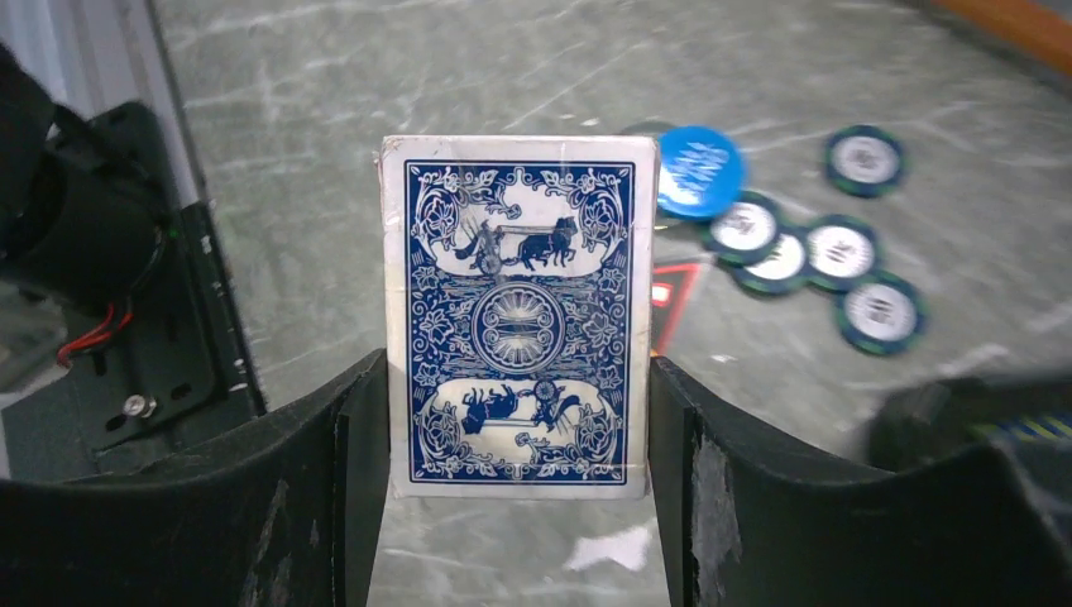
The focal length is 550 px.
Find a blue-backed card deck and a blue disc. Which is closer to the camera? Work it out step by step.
Blue-backed card deck: at (518, 214), depth ~ 13.1 cm
Blue disc: at (702, 173), depth ~ 26.4 cm
Comparison: 13.1 < 26.4
Answer: blue-backed card deck
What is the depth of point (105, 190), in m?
0.260
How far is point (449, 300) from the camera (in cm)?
13.3
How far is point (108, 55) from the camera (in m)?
0.353
